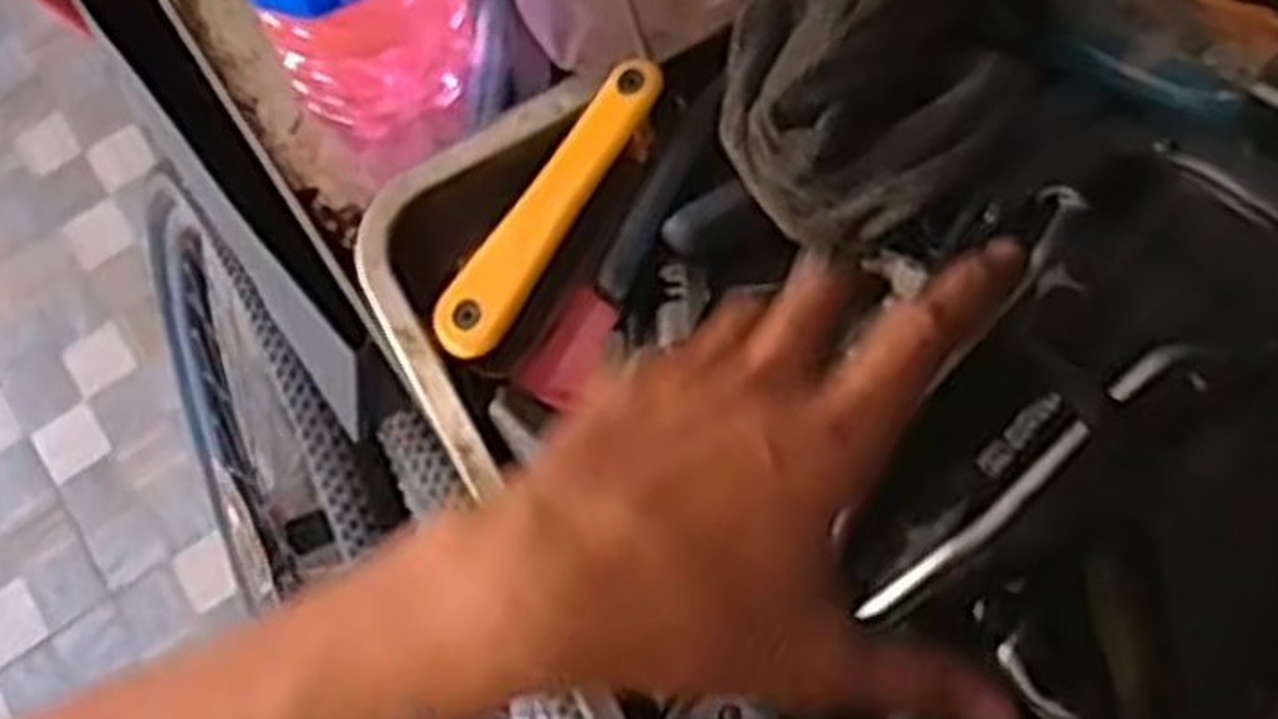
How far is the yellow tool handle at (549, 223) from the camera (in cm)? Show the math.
Edges: (644, 60), (447, 355)
Real size ≈ 13.4 cm
Size in the image = √((644 - 447)² + (355 - 60)²) = 355 px
Focal length ≈ 1400 px
Distance from the camera = focal length × real size / size in the image = 1400 × 13.4 / 355 = 52.8 cm
